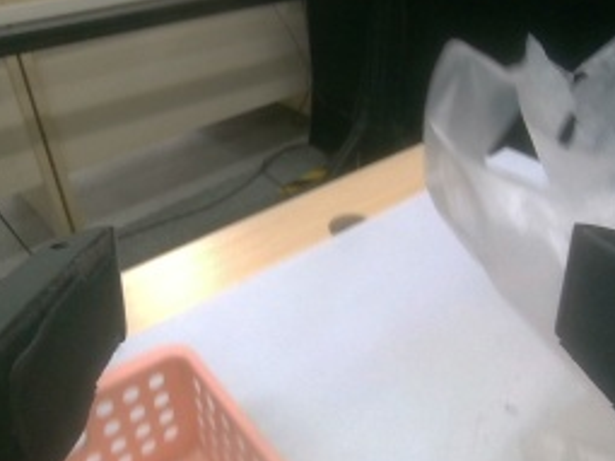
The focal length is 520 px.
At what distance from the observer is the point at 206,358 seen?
392mm

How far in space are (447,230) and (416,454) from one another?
0.245 metres

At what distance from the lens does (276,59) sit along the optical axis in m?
1.807

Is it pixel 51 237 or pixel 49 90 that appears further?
pixel 51 237

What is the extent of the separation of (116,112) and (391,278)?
126.4cm

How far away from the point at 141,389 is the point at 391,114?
148.0 centimetres

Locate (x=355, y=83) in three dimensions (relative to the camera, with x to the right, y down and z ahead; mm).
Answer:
(153, -471, 1666)

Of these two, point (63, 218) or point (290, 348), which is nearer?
point (290, 348)

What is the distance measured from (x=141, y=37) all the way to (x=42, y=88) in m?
0.306

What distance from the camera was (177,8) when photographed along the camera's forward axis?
3.514 ft

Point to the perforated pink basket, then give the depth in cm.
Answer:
(167, 435), 31.5 cm

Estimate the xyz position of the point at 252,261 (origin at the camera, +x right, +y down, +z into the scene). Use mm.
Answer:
(-55, 31, 515)

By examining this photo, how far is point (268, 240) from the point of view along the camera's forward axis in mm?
544

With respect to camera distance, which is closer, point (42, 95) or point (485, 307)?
point (485, 307)

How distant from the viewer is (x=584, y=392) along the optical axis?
0.378 meters

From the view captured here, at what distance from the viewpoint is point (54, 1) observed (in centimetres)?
121.2

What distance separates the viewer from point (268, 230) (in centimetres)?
55.7

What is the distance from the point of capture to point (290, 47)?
1.831 metres
